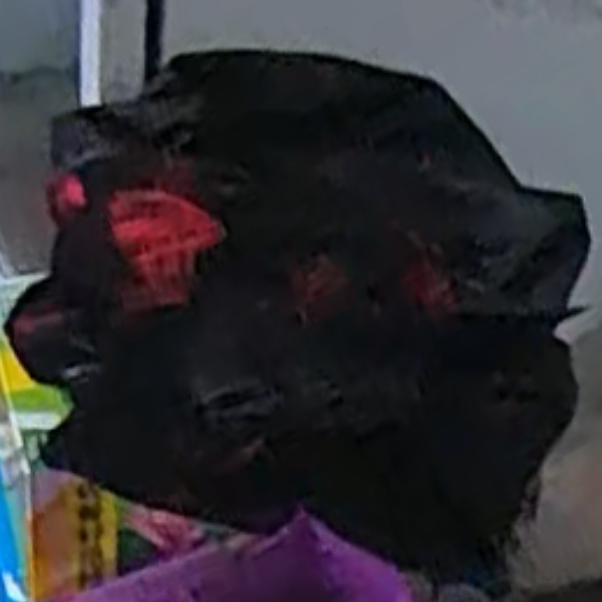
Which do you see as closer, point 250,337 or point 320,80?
point 250,337

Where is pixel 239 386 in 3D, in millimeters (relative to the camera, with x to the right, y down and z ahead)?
(-37, 51, 967)

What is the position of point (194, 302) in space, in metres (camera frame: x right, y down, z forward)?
(-0.067, 0.001, 1.008)

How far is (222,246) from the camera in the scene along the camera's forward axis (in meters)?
1.01

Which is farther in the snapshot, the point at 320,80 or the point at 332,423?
the point at 320,80

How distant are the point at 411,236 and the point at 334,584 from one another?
23.2 centimetres

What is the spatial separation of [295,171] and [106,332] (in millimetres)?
165

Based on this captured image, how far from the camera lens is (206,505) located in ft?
3.24

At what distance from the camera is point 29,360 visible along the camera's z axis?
3.348 ft

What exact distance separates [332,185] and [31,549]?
0.996 ft

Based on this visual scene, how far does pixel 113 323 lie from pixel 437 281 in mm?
217

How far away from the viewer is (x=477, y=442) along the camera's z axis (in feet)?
3.44

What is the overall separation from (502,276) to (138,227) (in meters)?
0.25

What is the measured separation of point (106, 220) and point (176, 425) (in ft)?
0.44

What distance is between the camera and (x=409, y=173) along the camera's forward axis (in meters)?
1.07

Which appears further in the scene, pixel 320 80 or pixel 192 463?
pixel 320 80

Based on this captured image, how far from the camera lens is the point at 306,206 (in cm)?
103.7

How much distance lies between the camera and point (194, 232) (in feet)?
3.29

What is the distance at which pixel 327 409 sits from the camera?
976 millimetres

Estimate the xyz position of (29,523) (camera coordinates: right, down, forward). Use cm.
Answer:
(-16.9, 13.8, 99.6)

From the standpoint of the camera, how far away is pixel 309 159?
1056mm
